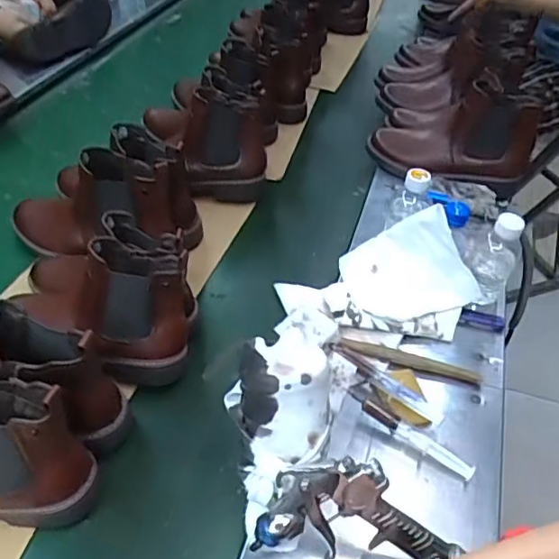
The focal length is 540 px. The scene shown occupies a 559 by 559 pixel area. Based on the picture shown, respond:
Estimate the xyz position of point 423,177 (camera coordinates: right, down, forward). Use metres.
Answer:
(0.194, -0.138, 0.729)

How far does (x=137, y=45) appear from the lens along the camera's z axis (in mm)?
1508

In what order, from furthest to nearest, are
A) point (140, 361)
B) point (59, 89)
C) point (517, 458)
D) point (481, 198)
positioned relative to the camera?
point (517, 458)
point (59, 89)
point (481, 198)
point (140, 361)

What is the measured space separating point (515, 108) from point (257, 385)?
0.712m

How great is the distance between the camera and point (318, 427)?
495mm

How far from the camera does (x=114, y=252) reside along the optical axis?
63.3 centimetres

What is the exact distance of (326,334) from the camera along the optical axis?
0.653 m

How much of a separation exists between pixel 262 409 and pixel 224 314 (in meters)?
0.287

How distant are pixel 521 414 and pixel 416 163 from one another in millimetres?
1044

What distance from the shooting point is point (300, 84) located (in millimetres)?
1127

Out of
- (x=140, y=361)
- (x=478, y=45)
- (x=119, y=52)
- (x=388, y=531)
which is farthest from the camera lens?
(x=119, y=52)

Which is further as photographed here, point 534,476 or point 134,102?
point 534,476

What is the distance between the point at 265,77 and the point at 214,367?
579mm

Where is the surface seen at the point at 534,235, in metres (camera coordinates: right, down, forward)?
(1.043, -0.179, 2.209)

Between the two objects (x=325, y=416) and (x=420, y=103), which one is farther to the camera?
(x=420, y=103)

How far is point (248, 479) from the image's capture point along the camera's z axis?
515mm

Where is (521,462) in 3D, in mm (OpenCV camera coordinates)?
(762, 577, 1699)

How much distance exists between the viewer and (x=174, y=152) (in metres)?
0.745

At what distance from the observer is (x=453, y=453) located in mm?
575

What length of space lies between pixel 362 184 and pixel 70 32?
2.631 feet

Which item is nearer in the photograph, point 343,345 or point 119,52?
point 343,345

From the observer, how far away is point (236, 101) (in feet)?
2.928

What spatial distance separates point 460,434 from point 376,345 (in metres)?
0.140
